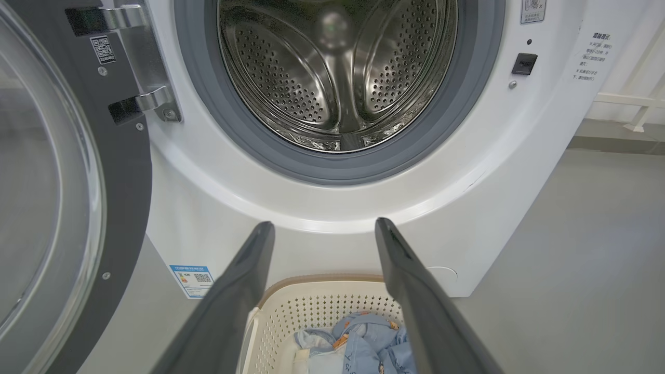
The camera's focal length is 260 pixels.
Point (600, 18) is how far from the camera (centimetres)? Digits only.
22.7

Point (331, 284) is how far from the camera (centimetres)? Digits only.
42.3

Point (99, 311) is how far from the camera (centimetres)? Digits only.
22.1

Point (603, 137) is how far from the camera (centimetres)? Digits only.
108.1

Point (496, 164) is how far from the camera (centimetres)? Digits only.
32.4

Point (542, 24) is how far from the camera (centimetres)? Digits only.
24.5

